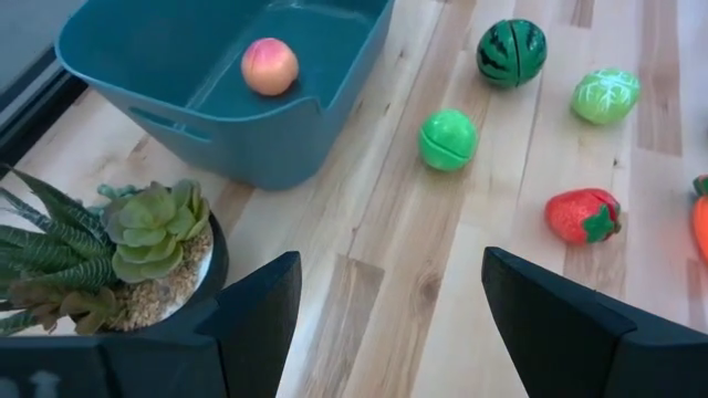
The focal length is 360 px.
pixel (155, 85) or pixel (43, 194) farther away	pixel (155, 85)
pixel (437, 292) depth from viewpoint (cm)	27.7
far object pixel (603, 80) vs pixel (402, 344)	pixel (603, 80)
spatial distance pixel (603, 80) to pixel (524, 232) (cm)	15.9
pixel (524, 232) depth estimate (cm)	29.8
